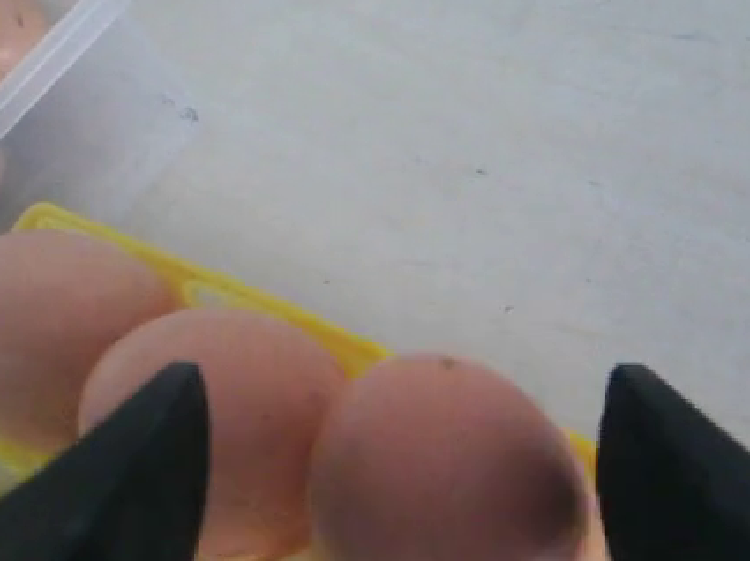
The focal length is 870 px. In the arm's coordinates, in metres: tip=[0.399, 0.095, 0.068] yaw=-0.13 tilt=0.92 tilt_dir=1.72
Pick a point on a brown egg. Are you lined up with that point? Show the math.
Brown egg: pixel (450, 514)
Spot straight below the gripper: (408, 424)
Offset right in the picture ≈ 0.008 m
Offset up in the picture ≈ -0.013 m
Picture right, in the arm's axes = (cos(yaw), sin(yaw)) = (cos(-0.13), sin(-0.13)) = (0.992, -0.130)
Picture up, in the arm's axes = (-sin(yaw), cos(yaw)) = (0.130, 0.992)
Move = offset right × picture right + offset up × picture up = 0.008 × (0.992, -0.130) + (-0.013) × (0.130, 0.992) = (0.006, -0.014) m
New position = tip + move = (0.399, 0.095) + (0.006, -0.014) = (0.405, 0.081) m
Length of the move = √(0.006² + (-0.014)²) = 0.015 m
Lined up (within 0.02 m)? 0.015 < 0.02, so yes
